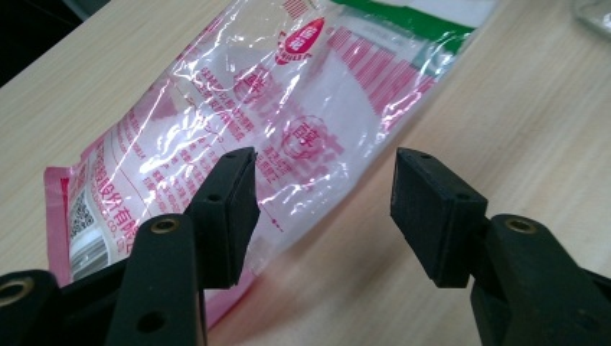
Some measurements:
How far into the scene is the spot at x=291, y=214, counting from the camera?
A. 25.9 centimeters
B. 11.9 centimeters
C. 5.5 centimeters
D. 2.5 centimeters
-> B.
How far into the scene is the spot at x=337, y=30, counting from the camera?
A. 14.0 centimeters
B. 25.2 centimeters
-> A.
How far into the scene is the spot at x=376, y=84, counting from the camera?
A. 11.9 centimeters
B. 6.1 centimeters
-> A.
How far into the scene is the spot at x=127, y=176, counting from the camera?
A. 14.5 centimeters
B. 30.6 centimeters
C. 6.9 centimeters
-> A.
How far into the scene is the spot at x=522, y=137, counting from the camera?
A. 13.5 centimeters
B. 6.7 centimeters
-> A.
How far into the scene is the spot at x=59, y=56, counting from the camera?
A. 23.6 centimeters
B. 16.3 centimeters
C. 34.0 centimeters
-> C.
